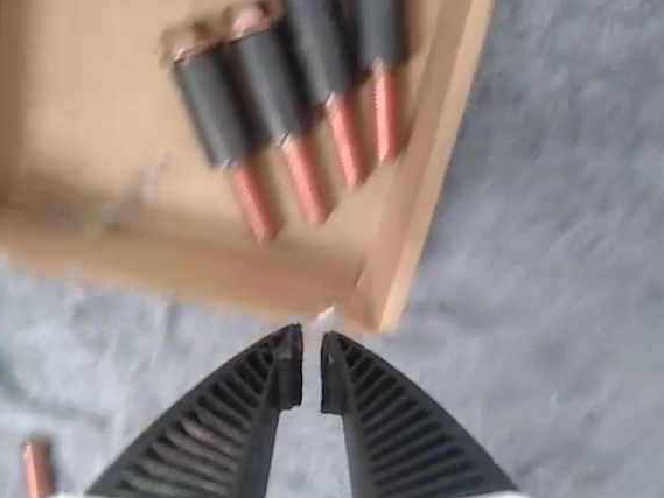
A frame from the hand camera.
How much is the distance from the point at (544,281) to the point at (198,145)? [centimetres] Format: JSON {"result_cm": 14.1}
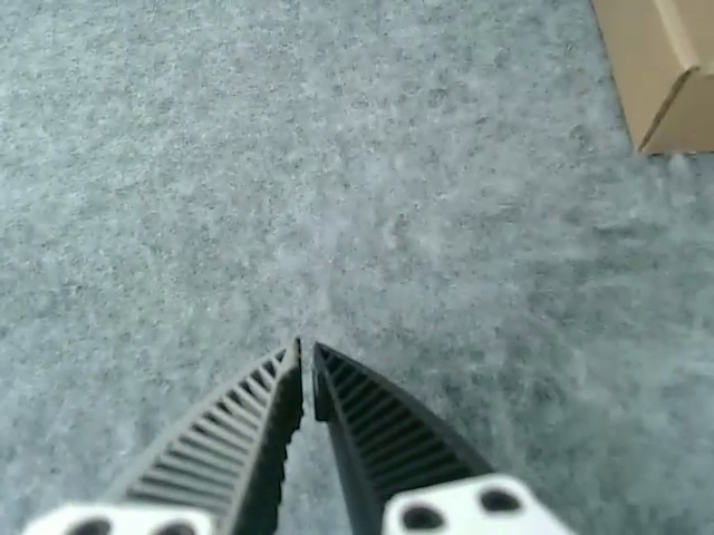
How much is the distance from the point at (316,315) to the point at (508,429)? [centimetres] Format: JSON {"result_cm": 7.4}
